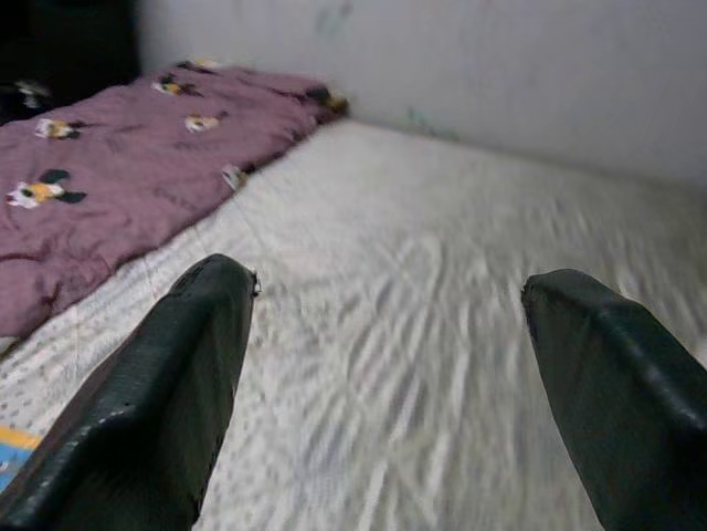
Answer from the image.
1. i need the depth for the point at (28, 429)
A rough figure will do.
~18 inches
2. Who's closer to the camera, the point at (455, 262) or the point at (231, 376)?
the point at (231, 376)
3. Next, the distance between the point at (307, 155) and the point at (455, 262). A rough figure will do.
~20 inches
4. Next: the point at (562, 201) or the point at (329, 126), which is closer to the camera?
the point at (562, 201)
5. The point at (307, 155) and the point at (512, 350): which is further from the camera?
the point at (307, 155)
6. How far apart are the point at (512, 350) and the point at (231, 376) in real space, point to point? A rough figure will do.
~24 inches
7. Find the distance between the point at (562, 201) and the point at (28, 429). A rough figure will do.
~42 inches
